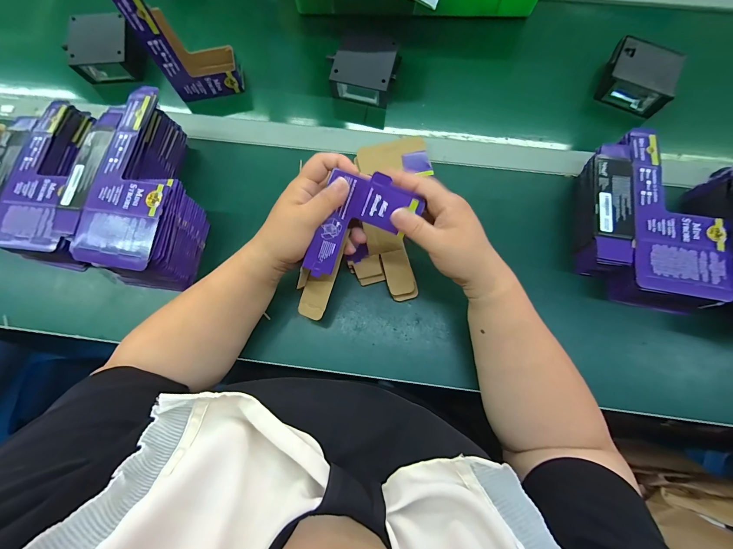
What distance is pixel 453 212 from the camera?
30.0 centimetres

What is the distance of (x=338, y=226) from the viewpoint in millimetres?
325

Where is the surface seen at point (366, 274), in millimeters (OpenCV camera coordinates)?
(0, 0, 404)

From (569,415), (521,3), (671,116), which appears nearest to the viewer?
(569,415)

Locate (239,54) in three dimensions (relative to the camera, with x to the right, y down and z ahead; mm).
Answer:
(-277, -478, 702)

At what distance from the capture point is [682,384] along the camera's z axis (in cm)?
37.2

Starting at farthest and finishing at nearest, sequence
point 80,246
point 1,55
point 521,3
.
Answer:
1. point 1,55
2. point 521,3
3. point 80,246

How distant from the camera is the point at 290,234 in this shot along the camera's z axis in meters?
0.31

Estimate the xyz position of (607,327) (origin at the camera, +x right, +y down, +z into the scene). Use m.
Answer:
(0.302, 0.066, 0.404)

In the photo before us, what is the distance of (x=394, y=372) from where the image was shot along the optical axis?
1.241 feet

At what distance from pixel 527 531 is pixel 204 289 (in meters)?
0.33

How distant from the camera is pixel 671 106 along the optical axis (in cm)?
95.4

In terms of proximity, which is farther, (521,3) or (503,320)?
(521,3)

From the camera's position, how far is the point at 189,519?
0.17 meters

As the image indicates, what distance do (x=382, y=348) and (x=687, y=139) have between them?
1212mm

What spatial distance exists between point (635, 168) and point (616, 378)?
0.25 m

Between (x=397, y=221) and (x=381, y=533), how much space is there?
0.23 m

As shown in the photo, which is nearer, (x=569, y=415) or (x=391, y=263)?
(x=569, y=415)

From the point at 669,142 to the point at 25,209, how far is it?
151.9 cm

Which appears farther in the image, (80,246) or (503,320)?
(80,246)

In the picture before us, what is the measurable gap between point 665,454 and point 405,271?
95.4 cm

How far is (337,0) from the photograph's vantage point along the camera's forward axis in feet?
1.68

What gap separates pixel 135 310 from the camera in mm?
423
